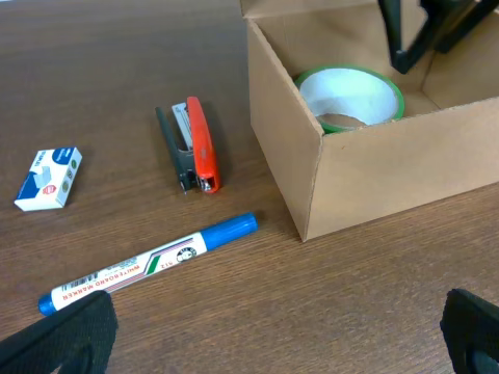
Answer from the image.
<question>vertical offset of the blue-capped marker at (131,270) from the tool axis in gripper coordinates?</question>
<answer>6.6cm down.</answer>
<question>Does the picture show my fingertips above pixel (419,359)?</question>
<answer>Yes.</answer>
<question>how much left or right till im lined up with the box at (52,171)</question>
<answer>17.6cm to the left.</answer>
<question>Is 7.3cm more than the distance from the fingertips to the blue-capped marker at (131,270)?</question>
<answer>No.</answer>
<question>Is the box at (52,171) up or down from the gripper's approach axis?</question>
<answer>Down.</answer>
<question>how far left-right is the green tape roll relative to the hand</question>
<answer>5.0cm to the right.</answer>
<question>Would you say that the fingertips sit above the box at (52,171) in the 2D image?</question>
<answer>No.</answer>
